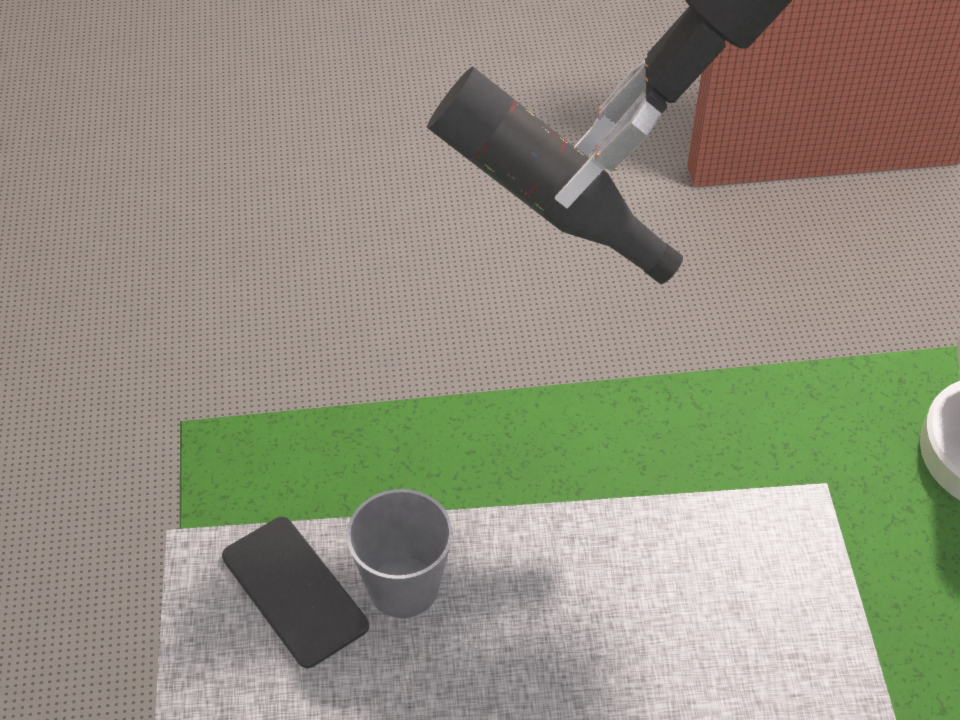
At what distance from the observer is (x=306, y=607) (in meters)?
1.23

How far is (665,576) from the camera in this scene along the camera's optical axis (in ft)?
4.12

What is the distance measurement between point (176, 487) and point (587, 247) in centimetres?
81.9

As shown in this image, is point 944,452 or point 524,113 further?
point 944,452

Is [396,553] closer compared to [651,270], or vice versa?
[651,270]

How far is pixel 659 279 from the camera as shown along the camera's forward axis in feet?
3.87

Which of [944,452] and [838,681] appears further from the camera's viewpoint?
[944,452]

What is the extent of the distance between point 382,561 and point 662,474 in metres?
0.27

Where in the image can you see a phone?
(295,592)

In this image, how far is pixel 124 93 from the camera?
108.58 inches

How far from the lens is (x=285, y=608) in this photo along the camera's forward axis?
1.23m

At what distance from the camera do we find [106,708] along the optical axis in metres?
1.94

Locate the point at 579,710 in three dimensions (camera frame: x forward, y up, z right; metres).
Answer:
(1.176, -0.286, 0.081)

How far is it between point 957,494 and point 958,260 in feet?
4.19

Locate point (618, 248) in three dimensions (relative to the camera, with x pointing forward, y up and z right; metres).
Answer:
(1.169, 0.090, 0.112)

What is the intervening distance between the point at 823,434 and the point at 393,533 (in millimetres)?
422

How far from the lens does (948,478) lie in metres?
1.30

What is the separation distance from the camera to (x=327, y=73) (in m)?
2.80
